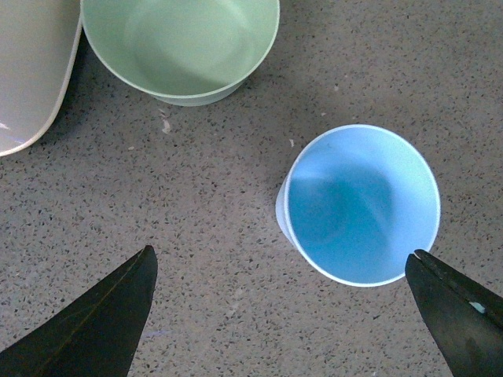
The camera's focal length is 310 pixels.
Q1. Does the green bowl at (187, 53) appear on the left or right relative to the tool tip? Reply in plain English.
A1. The lateral correction needed for the green bowl at (187, 53) is to the left.

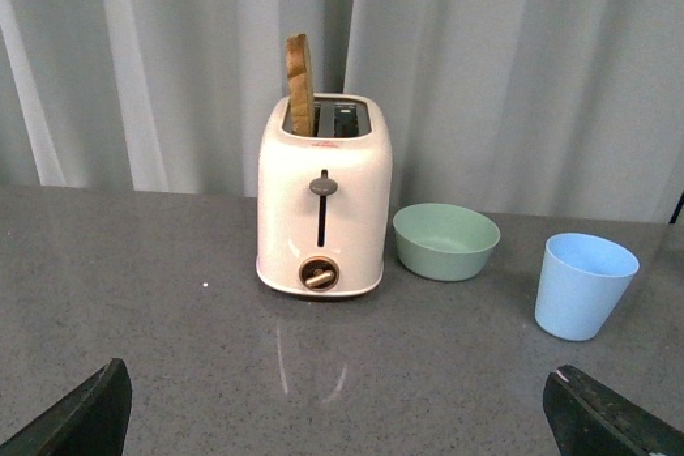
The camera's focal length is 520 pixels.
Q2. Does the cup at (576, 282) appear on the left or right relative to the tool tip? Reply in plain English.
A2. The lateral correction needed for the cup at (576, 282) is to the right.

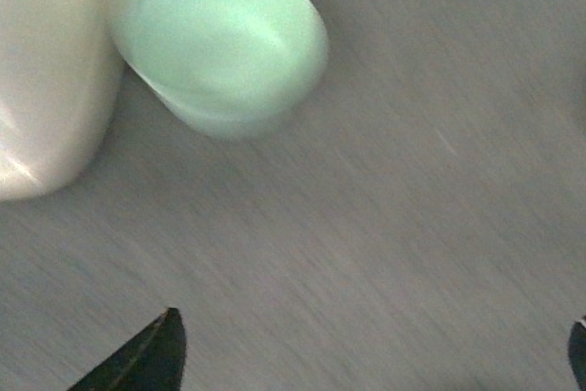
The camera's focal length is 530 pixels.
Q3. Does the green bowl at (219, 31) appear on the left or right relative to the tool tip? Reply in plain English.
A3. The lateral correction needed for the green bowl at (219, 31) is to the left.

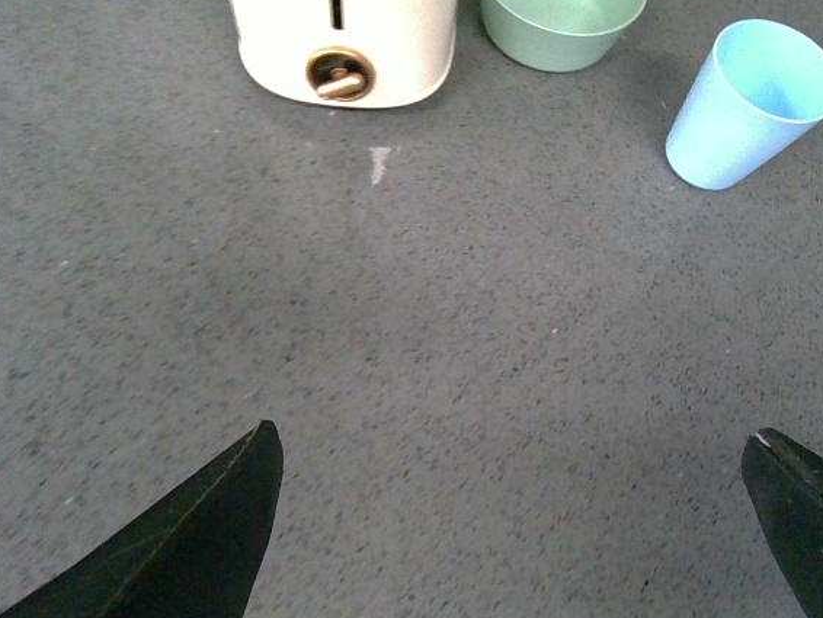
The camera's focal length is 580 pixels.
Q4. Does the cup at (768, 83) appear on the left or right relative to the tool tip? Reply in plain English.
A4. The lateral correction needed for the cup at (768, 83) is to the right.

